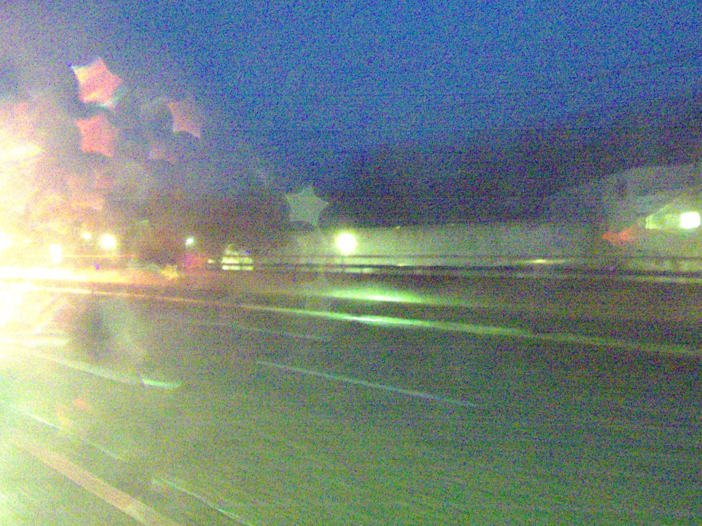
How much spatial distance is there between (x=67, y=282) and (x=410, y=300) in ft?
44.4

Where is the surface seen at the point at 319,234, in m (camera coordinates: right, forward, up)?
(-4.41, 76.28, 3.85)

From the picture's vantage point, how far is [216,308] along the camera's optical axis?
12.9 meters

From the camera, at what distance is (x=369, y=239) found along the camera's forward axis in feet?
246

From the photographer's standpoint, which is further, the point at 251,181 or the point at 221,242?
the point at 221,242

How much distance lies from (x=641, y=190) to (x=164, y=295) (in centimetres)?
5689

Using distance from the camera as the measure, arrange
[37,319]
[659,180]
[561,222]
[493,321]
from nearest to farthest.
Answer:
[493,321] → [37,319] → [659,180] → [561,222]

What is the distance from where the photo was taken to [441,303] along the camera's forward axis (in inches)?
365

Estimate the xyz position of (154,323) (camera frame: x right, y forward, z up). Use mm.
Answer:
(-3770, 10657, -1121)

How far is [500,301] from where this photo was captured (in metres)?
8.56

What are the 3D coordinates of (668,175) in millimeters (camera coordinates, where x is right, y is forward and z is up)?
(33283, 57545, 8908)

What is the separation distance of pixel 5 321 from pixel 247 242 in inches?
1663

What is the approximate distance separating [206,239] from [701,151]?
43961 mm

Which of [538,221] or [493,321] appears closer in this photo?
[493,321]

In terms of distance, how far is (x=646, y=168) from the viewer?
190ft

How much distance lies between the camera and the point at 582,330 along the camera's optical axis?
7735mm

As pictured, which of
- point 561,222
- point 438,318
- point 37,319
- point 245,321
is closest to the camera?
point 438,318

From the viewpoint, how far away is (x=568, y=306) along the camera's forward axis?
7.96m

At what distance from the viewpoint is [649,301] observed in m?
7.26

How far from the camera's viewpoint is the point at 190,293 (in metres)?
13.9

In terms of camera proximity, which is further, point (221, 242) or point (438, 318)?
point (221, 242)

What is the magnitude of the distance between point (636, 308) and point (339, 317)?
519cm

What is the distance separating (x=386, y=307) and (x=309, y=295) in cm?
194
